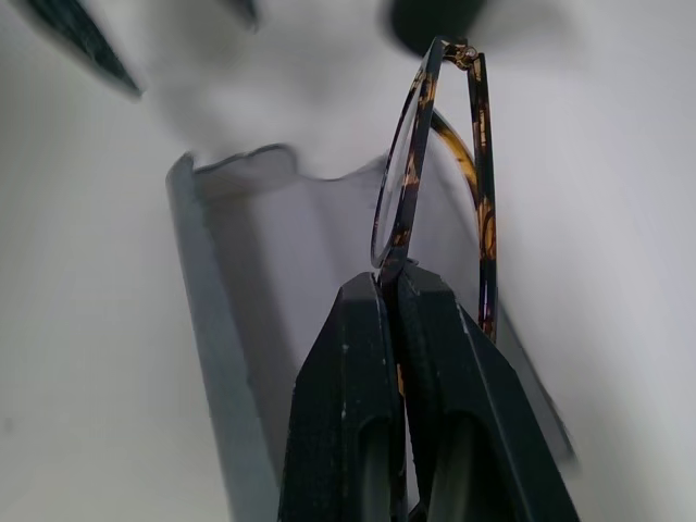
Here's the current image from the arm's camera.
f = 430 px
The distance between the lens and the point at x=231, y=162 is 8.1 inches.
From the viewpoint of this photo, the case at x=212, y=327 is 6.7 inches away.
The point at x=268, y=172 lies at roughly 8.3 inches from the camera.
